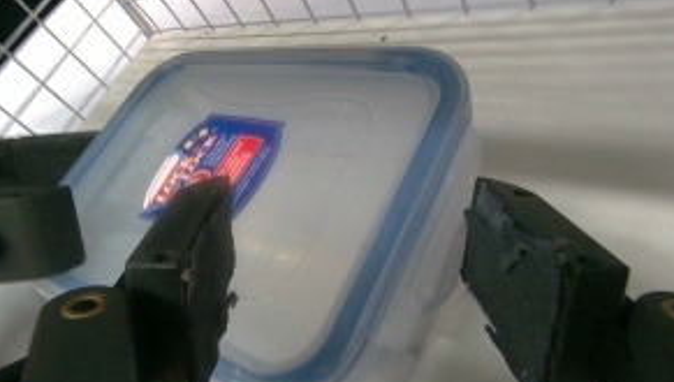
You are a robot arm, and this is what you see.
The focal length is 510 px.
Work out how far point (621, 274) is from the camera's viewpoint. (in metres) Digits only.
0.070
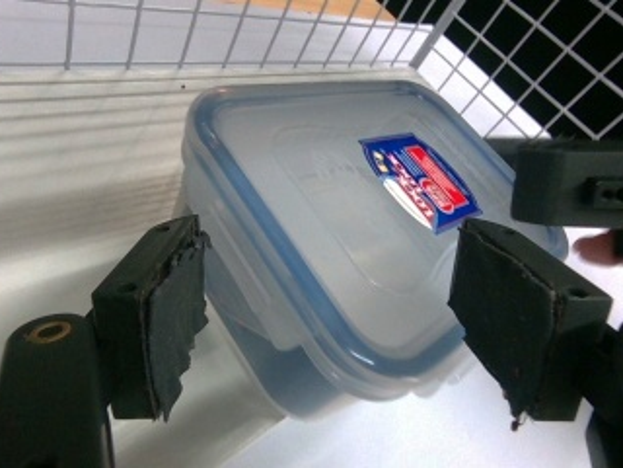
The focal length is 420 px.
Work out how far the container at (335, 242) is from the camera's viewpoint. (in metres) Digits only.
0.104
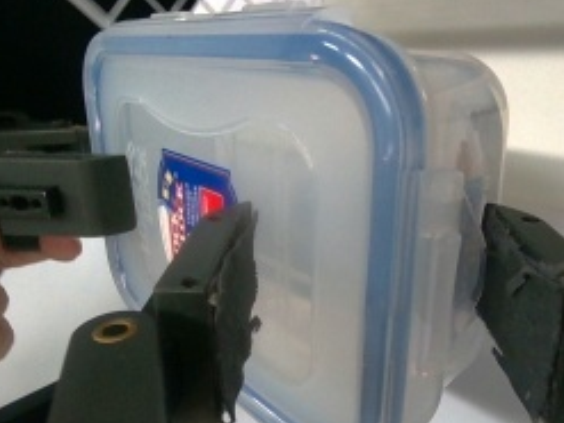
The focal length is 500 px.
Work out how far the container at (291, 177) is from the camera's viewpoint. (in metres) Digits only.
0.088
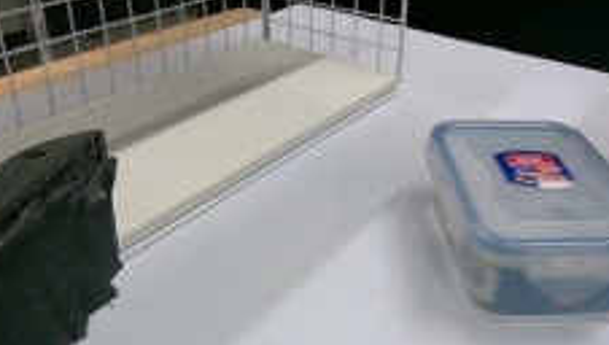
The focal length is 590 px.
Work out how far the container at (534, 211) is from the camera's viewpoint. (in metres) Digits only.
0.271
